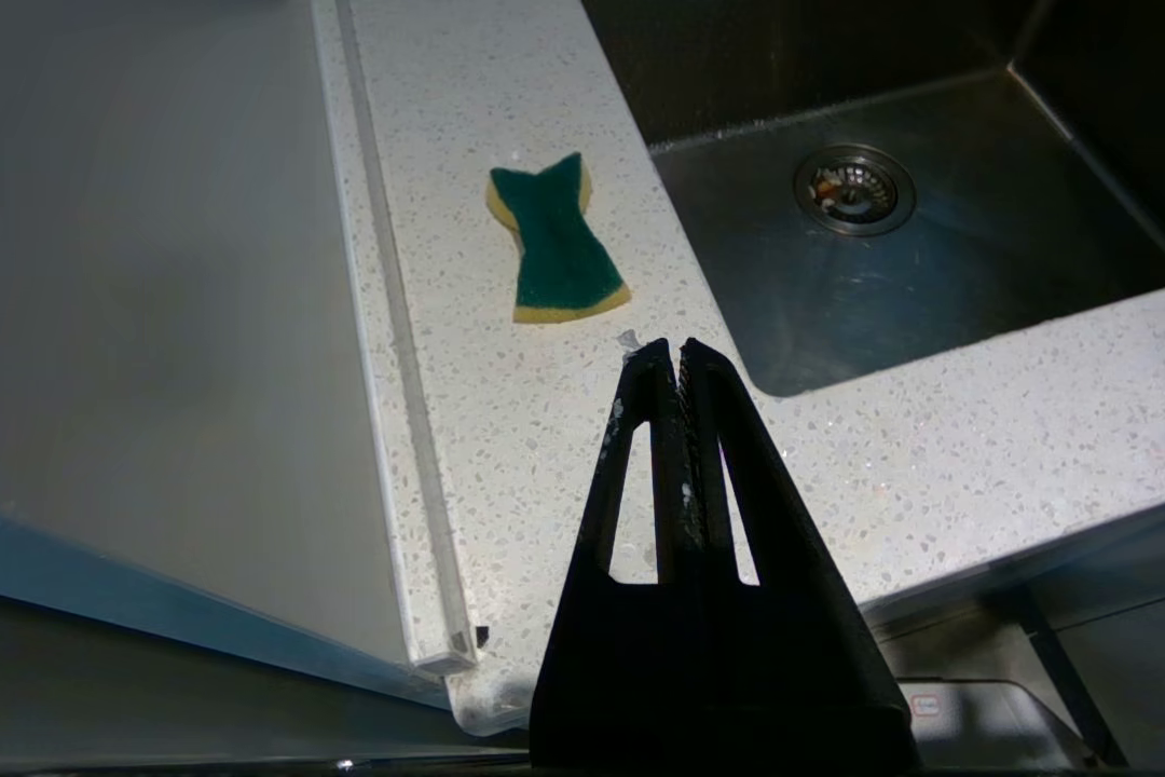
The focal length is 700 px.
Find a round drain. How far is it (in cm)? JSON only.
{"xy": [857, 195], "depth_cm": 67.6}
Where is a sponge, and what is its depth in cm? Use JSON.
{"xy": [574, 287], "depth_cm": 35.4}
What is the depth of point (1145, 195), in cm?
65.0
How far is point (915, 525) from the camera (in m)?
0.31
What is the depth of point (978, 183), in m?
0.68
